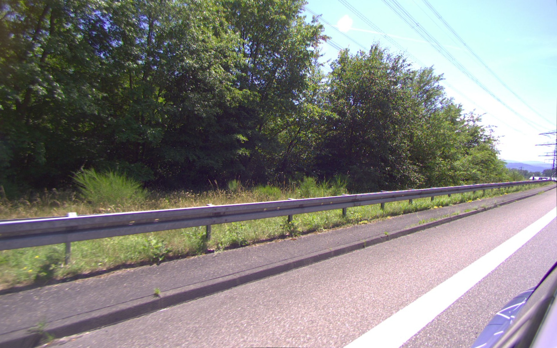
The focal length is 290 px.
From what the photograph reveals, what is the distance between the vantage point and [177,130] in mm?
13450

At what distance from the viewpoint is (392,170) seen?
1754 cm

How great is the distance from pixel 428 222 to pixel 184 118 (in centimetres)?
928

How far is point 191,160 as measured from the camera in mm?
11656

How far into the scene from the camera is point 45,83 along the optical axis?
7.74 meters

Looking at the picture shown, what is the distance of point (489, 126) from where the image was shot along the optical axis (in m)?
36.0

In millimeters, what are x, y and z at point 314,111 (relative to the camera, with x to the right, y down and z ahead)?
(1927, -2781, 13965)

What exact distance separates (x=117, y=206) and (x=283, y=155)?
34.6ft

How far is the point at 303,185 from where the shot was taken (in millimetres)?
12951

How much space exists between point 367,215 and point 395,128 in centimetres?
1252

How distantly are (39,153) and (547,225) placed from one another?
586 inches

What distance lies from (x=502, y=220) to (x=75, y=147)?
1438 centimetres

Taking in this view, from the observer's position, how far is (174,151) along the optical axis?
11672 millimetres

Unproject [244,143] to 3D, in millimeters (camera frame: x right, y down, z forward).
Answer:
(-1455, -1230, 13782)

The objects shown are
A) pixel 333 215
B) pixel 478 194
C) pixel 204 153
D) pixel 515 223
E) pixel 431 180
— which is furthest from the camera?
pixel 431 180

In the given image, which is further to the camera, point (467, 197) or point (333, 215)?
point (467, 197)

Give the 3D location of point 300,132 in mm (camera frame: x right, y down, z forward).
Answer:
(1721, -2437, 18962)

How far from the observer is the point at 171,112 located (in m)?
11.6

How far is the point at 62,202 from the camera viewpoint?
8.11 meters

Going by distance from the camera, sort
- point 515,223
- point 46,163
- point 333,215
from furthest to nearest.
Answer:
point 46,163
point 515,223
point 333,215

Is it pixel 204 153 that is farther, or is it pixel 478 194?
pixel 478 194

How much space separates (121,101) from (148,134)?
473cm
